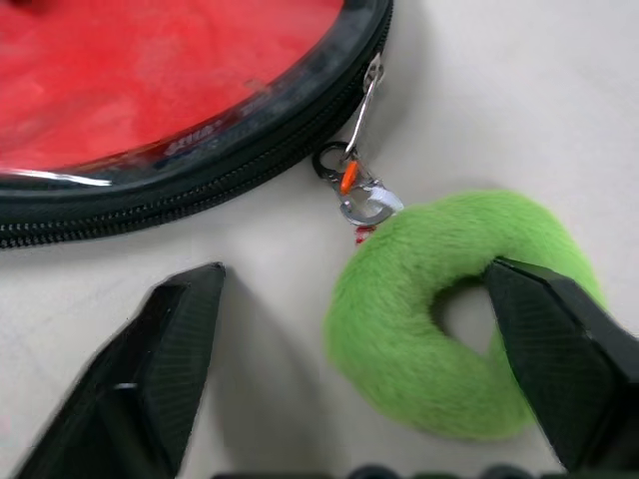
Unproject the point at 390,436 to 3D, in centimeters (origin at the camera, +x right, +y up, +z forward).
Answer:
(1.7, -4.5, 9.0)

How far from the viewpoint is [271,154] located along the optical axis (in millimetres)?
107

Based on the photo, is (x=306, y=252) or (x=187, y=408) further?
(x=306, y=252)

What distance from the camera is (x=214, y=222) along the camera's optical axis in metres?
0.107

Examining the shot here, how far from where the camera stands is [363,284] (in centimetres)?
8.9

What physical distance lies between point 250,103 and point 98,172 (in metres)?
0.042

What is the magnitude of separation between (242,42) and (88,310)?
87 millimetres

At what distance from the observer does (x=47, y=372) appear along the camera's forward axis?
3.61 inches

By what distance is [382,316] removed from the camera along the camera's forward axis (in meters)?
0.087

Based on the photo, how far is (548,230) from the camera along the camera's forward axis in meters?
0.099

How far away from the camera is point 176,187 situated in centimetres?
9.5

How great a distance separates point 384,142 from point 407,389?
72 millimetres

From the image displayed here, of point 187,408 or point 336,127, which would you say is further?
point 336,127

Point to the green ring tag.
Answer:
[449, 319]

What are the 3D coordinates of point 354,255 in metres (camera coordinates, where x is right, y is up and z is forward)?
(0.010, -0.004, 0.100)

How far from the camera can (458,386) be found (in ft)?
0.279

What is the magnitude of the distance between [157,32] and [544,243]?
12.6cm

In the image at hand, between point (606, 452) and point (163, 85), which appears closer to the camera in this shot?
point (606, 452)
